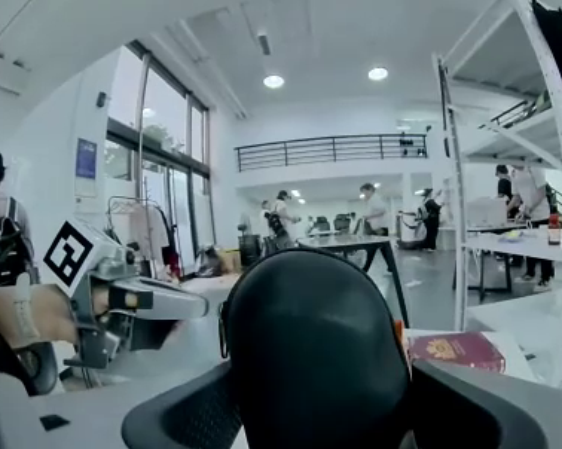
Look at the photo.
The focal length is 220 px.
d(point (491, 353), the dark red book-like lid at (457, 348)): 0.09 metres
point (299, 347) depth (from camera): 0.09 metres
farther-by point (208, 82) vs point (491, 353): 4.74 metres
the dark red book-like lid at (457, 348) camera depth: 0.39 metres
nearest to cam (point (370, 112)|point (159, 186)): point (159, 186)
